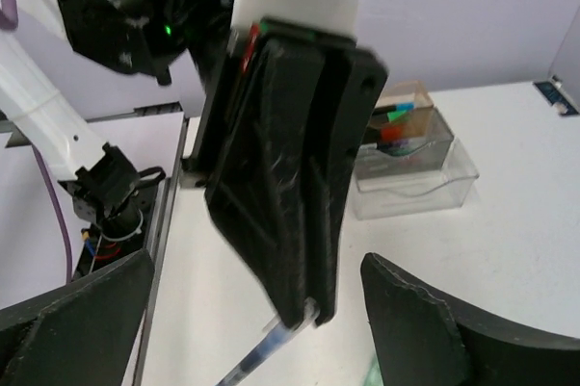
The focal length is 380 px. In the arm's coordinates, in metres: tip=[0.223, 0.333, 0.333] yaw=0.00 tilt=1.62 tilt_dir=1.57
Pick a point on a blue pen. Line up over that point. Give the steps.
Blue pen: pixel (278, 336)
Where the gripper would land: (270, 336)
Error right in the image ~ 0.005 m
Error up in the image ~ -0.005 m
Image right, in the arm's axes = (cos(yaw), sin(yaw)) = (cos(0.00), sin(0.00)) = (1.000, 0.000)
Image up, in the arm's axes = (-sin(yaw), cos(yaw)) = (0.000, 1.000)
Move = error right * image right + error up * image up = 0.005 * (1.000, 0.000) + (-0.005) * (0.000, 1.000) = (0.005, -0.005) m
Goal = tip + move = (0.223, 0.333) + (0.005, -0.005) = (0.228, 0.328) m
Distance to move = sqrt(0.005**2 + (-0.005)**2) = 0.007 m
Lined up before moving (within 0.02 m)? 0.007 < 0.02, so yes
